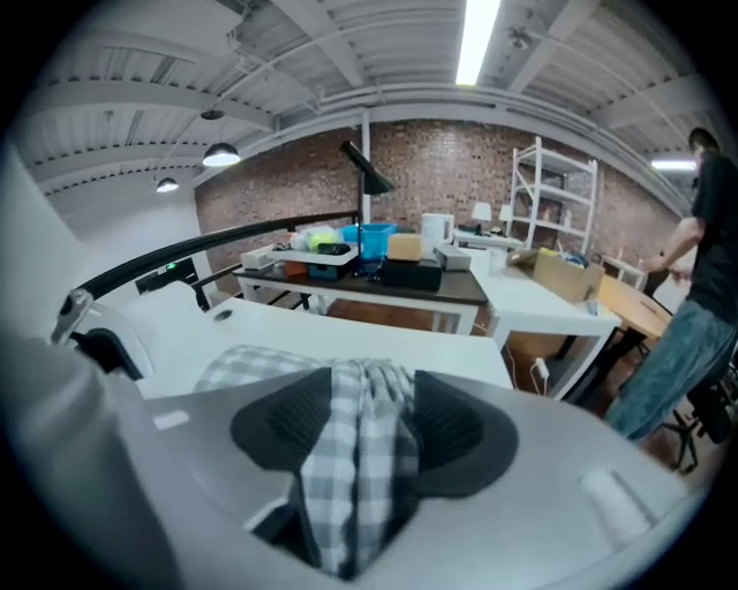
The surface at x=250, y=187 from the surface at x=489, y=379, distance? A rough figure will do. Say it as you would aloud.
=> fifteen feet
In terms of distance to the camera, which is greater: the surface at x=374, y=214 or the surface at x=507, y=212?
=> the surface at x=374, y=214
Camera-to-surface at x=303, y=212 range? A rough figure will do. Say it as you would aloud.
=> ten feet
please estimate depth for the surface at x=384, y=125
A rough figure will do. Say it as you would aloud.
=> seven feet
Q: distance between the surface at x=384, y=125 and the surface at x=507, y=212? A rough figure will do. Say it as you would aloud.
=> seven feet
